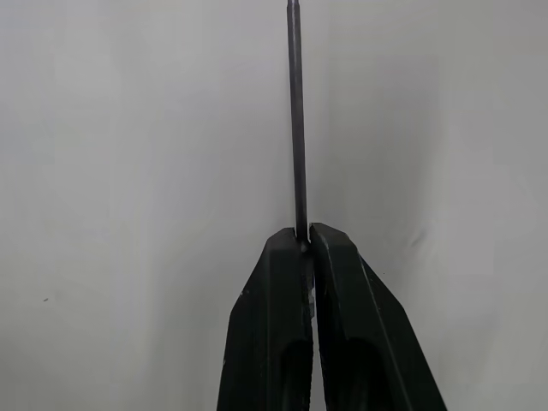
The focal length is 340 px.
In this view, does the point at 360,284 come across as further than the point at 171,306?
No

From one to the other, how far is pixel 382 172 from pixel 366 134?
14 mm

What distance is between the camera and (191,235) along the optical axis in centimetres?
11.6

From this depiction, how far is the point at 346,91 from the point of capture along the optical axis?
0.346 ft

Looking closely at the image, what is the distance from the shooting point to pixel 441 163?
11.7 centimetres

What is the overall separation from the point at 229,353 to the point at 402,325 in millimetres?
32

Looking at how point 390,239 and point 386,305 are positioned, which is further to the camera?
point 390,239

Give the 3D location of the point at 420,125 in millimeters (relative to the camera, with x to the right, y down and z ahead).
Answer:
(51, -27, 113)

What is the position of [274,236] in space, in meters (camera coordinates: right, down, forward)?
(0.001, 0.008, 0.088)

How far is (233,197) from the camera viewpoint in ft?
0.37

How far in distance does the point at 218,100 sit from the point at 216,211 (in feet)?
0.12

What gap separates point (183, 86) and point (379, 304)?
0.09 m

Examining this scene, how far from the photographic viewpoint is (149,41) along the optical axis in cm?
10.3

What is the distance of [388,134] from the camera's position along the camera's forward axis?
11.2cm

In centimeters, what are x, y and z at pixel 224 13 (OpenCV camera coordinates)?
(-1.3, -5.7, 9.9)

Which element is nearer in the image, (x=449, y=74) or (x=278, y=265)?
(x=278, y=265)

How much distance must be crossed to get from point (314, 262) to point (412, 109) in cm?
6.5

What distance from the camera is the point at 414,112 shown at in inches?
4.40

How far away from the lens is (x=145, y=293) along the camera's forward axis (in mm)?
121

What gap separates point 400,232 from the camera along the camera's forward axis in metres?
0.12

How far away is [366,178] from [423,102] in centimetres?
3.1
